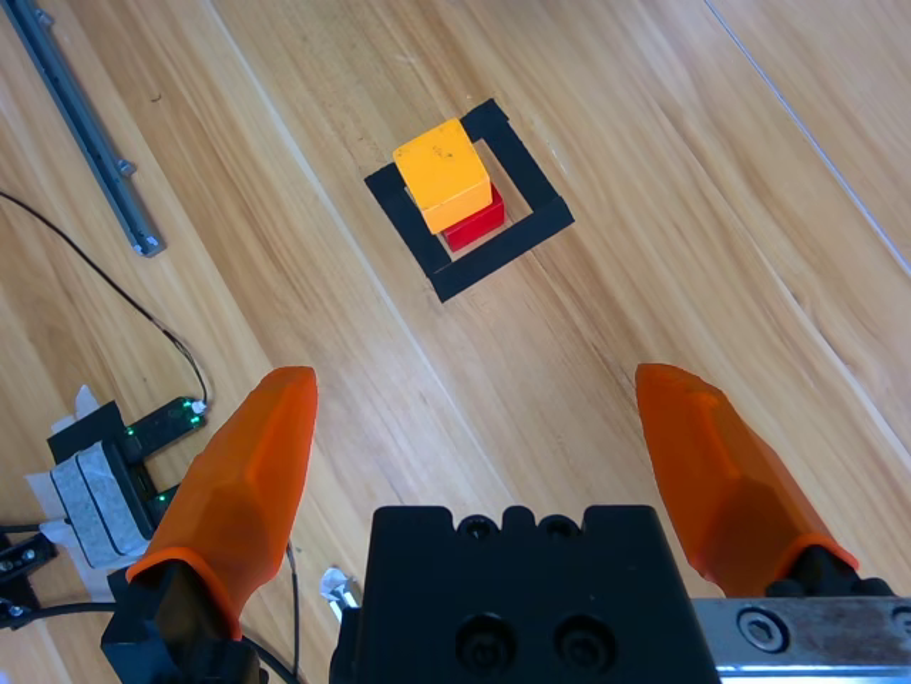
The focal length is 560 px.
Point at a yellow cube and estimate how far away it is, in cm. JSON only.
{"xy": [446, 171], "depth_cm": 29.2}
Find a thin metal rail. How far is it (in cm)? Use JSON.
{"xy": [86, 128], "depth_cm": 38.5}
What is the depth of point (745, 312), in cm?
34.9
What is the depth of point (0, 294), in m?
0.396
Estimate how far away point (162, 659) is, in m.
0.074
